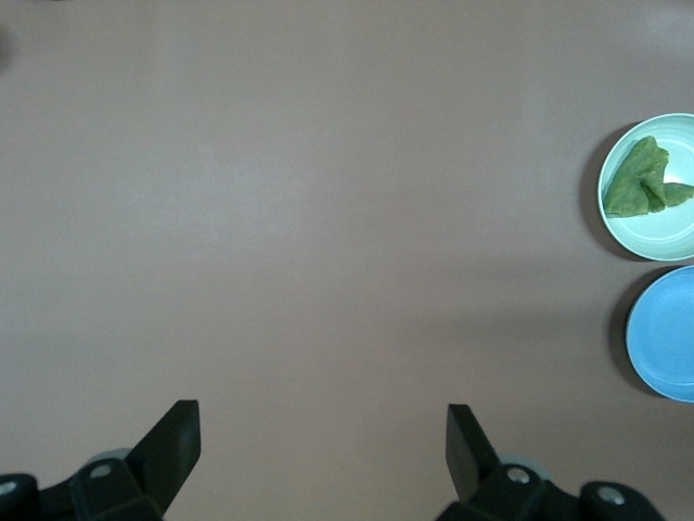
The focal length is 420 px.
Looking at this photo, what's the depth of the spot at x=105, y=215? 61.2 centimeters
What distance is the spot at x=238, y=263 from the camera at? 61.2 centimeters
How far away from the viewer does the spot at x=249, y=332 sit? 61.9 centimeters
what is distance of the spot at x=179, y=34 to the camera 58.9 centimeters
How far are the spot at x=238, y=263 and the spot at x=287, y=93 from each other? 25.1 centimeters
